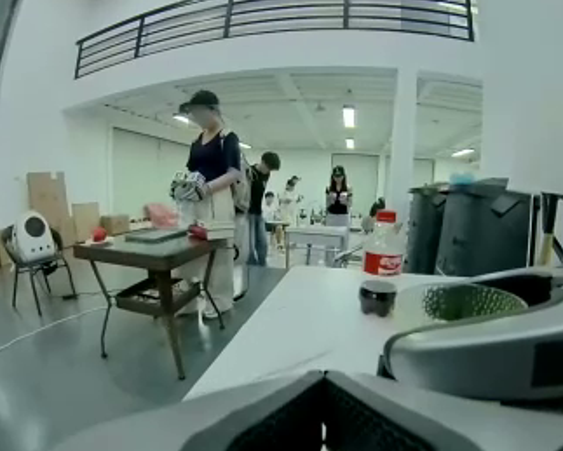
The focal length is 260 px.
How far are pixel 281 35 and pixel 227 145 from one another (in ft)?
6.151

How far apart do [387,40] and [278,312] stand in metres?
3.068

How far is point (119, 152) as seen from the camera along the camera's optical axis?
5.047 meters

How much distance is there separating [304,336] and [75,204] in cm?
526.7

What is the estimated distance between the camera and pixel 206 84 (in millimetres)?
3456

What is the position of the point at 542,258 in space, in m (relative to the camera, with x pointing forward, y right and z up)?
(0.307, 0.427, -0.050)

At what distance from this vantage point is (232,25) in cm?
290.2

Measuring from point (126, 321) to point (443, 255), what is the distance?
212.8 cm

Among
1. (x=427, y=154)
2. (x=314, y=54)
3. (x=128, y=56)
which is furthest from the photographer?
(x=427, y=154)

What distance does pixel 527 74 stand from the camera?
53.56 inches

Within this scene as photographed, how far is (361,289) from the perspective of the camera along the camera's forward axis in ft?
1.245

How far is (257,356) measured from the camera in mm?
288

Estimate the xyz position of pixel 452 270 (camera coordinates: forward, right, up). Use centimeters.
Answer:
(122.9, 92.2, -24.2)

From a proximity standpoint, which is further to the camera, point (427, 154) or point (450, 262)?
point (427, 154)

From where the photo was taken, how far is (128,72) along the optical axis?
328.1 cm

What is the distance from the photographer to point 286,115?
15.253 ft

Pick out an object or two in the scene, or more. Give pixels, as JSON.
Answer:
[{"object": "cup", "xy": [474, 300]}]

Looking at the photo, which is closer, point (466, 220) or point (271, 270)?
point (466, 220)
